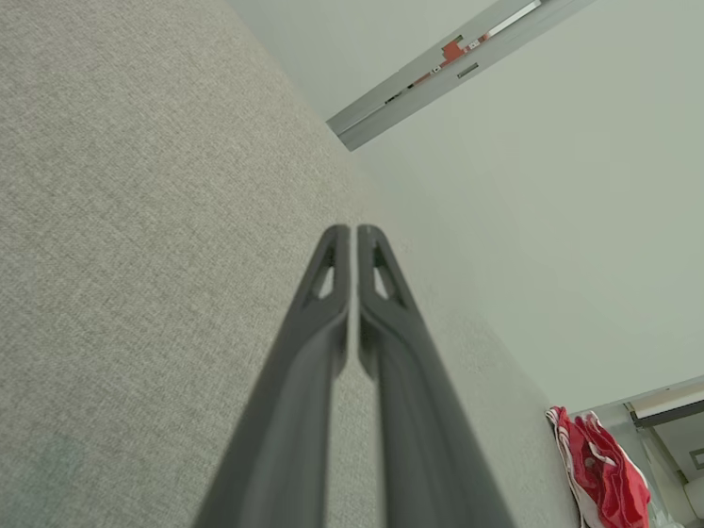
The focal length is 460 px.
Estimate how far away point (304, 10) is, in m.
0.709
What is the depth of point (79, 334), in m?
0.172
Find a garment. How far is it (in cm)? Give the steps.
Position in the image: (608, 486)
Edge pixels: (574, 497), (644, 478)
Apparent span = sqrt((644 - 574)**2 + (497 - 478)**2) = 73 px
Real span ~ 7.8 cm
Depth = focal length * real span / apparent span = 460 * 7.8 / 73 = 49.2 cm
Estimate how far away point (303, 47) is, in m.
0.742
